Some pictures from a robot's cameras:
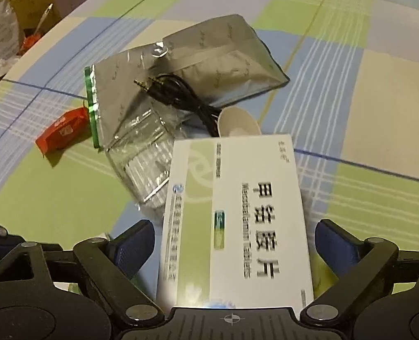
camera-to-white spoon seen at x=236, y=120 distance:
10 inches
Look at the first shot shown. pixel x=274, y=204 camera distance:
5 inches
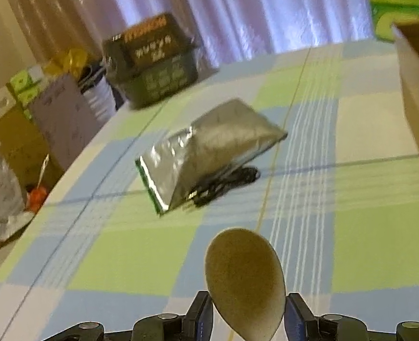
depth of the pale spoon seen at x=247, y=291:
5 inches
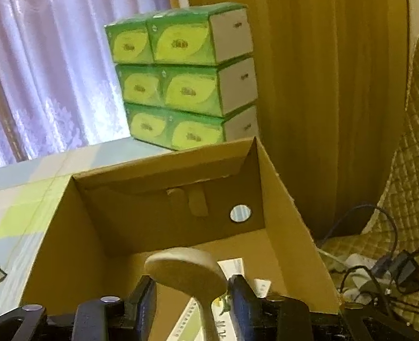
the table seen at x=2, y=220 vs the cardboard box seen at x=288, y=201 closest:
The cardboard box
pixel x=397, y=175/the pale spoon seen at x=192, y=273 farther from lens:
Pixel x=397, y=175
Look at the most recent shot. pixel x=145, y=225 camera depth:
16 inches
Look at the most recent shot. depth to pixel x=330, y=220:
38 inches
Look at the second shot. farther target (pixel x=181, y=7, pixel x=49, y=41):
Pixel x=49, y=41
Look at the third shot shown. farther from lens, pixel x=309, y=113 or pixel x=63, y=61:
Pixel x=63, y=61
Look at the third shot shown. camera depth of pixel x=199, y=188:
16 inches
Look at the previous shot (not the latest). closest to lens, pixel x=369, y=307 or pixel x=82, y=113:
Pixel x=369, y=307
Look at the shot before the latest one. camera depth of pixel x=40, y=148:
49 inches
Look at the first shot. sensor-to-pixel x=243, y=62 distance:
11 inches
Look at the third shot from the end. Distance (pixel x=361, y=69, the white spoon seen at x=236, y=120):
6 inches
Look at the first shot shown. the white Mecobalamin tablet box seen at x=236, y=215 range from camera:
5 inches
